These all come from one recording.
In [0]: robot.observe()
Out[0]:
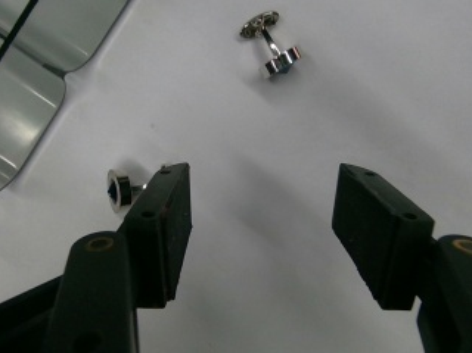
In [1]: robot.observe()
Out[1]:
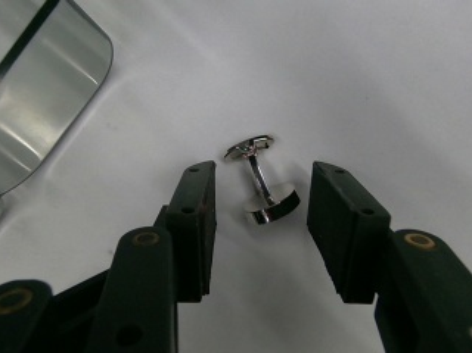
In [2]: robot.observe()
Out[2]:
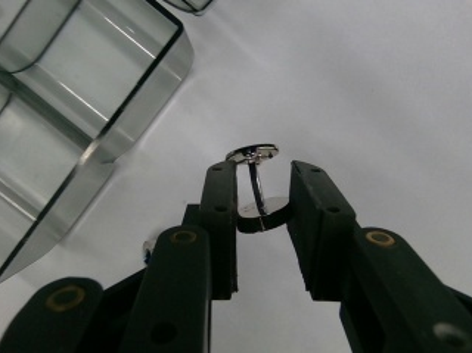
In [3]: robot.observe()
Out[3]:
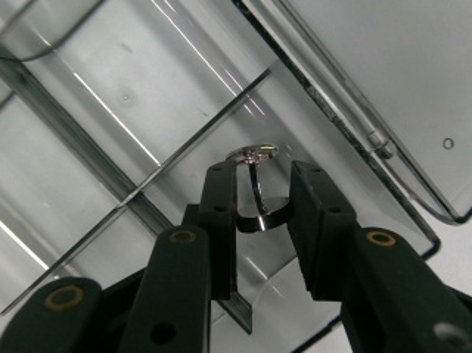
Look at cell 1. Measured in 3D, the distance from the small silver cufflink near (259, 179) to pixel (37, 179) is 8 cm.
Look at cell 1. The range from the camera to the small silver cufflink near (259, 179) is 11 cm.
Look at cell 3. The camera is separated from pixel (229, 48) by 11 cm.
